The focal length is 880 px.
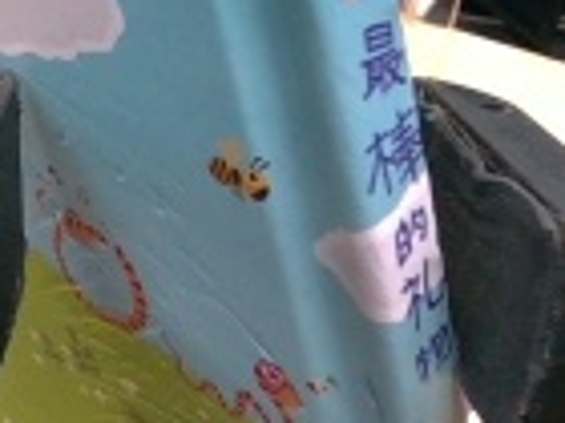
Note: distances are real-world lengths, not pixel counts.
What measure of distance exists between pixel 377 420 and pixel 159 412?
1.98 inches

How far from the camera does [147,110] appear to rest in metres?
0.081

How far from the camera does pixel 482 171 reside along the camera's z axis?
86 mm

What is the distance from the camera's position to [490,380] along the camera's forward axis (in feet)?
0.289

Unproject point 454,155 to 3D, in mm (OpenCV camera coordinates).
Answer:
(16, -6, 90)

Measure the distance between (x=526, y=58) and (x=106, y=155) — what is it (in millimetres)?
492

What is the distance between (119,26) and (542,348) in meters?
0.046

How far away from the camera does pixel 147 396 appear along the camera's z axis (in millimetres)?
126

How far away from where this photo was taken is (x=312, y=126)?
72mm

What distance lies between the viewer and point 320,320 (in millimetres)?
82

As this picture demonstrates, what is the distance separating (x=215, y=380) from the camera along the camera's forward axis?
9.9 centimetres

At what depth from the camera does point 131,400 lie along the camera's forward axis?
130mm

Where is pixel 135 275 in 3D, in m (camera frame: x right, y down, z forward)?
(-0.017, 0.007, 0.099)

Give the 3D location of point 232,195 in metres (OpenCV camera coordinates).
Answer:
(-0.005, -0.002, 0.079)

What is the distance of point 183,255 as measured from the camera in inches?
3.53
